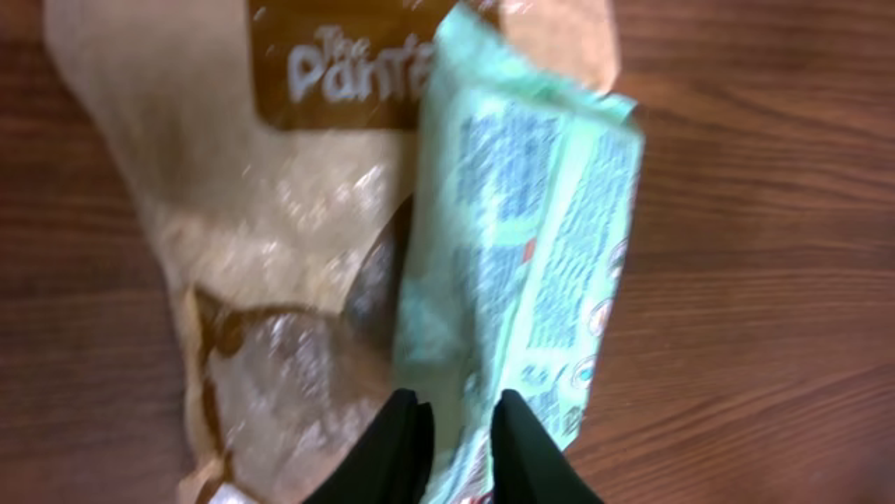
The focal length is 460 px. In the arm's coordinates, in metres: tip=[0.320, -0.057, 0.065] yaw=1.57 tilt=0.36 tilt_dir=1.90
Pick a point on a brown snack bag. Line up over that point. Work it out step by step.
Brown snack bag: pixel (269, 198)
Where the gripper would land: (422, 371)
Offset right in the picture ≈ -0.031 m
Offset up in the picture ≈ 0.036 m
Picture right, in the arm's axes = (cos(yaw), sin(yaw)) = (cos(1.57), sin(1.57)) = (0.001, 1.000)
Picture up, in the arm's axes = (-sin(yaw), cos(yaw)) = (-1.000, 0.001)
Move = offset right × picture right + offset up × picture up = -0.031 × (0.001, 1.000) + 0.036 × (-1.000, 0.001) = (-0.036, -0.031) m
Goal = tip + move = (0.320, -0.057) + (-0.036, -0.031) = (0.284, -0.088) m
Distance to move = √((-0.036)² + (-0.031)²) = 0.048 m
Lined up to begin with (within 0.02 m)? 0.048 ≥ 0.02, so no
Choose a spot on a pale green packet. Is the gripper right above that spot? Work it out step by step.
Pale green packet: pixel (533, 142)
Where the gripper would land: (422, 371)
Offset right in the picture ≈ 0.024 m
Offset up in the picture ≈ 0.054 m
Picture right, in the arm's axes = (cos(yaw), sin(yaw)) = (cos(1.57), sin(1.57)) = (0.001, 1.000)
Picture up, in the arm's axes = (-sin(yaw), cos(yaw)) = (-1.000, 0.001)
Move = offset right × picture right + offset up × picture up = 0.024 × (0.001, 1.000) + 0.054 × (-1.000, 0.001) = (-0.054, 0.024) m
Goal = tip + move = (0.320, -0.057) + (-0.054, 0.024) = (0.266, -0.033) m
Distance to move = √((-0.054)² + 0.024²) = 0.059 m
Lined up (within 0.02 m)? 0.059 ≥ 0.02, so no
